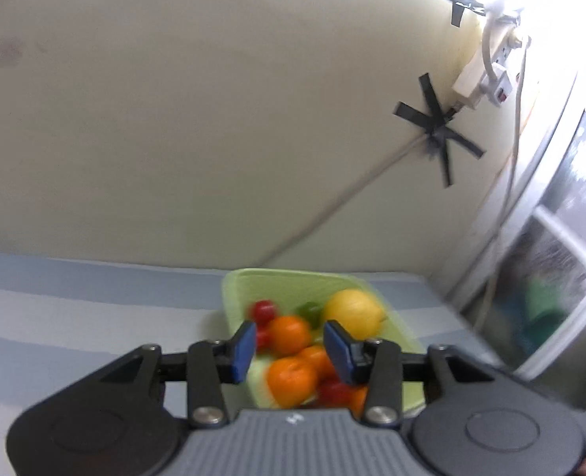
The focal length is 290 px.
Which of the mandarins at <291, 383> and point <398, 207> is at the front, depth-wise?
the mandarins at <291, 383>
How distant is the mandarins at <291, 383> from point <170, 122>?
24.4 centimetres
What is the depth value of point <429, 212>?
45.9 centimetres
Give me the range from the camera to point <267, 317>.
26.6 centimetres
